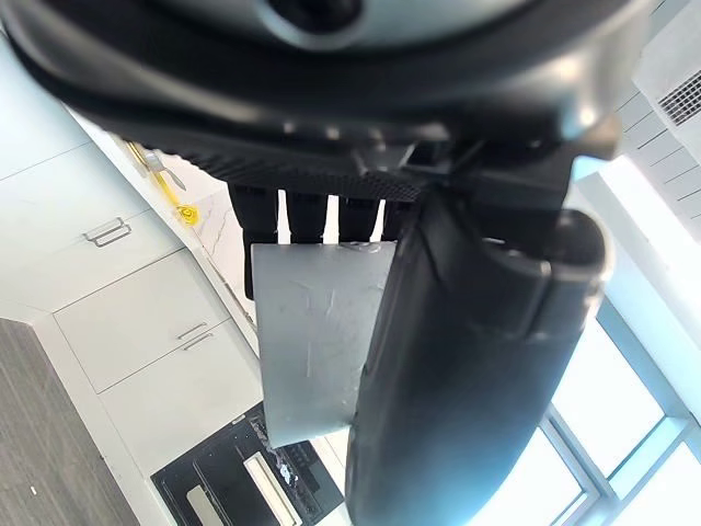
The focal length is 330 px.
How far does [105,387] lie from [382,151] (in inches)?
75.11

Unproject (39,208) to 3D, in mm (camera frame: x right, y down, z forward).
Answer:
(-977, -199, 997)

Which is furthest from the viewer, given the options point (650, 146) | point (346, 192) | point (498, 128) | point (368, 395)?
point (650, 146)

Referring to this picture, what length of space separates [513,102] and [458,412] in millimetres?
51

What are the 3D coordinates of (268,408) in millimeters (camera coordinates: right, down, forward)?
(-31, 43, 107)

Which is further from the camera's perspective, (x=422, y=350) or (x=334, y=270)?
(x=334, y=270)

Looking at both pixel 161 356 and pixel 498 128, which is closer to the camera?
pixel 498 128

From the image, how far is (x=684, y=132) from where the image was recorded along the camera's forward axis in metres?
1.038

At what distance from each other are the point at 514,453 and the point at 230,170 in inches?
3.38

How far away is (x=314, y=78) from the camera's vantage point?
1.71 inches

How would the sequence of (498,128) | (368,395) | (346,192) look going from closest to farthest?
1. (498,128)
2. (368,395)
3. (346,192)

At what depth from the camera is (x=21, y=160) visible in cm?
84.9

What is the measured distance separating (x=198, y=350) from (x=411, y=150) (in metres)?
1.738

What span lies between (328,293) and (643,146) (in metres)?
1.786

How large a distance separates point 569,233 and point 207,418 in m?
1.749

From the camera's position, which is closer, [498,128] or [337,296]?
[498,128]

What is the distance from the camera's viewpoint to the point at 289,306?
0.107 meters

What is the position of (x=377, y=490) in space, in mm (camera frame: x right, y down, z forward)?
(3, 47, 73)

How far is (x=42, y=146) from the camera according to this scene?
2.796 feet

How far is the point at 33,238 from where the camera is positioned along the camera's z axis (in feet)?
3.502

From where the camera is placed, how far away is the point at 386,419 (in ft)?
0.212

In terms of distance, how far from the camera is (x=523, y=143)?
0.049 meters

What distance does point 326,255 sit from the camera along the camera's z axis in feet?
0.361
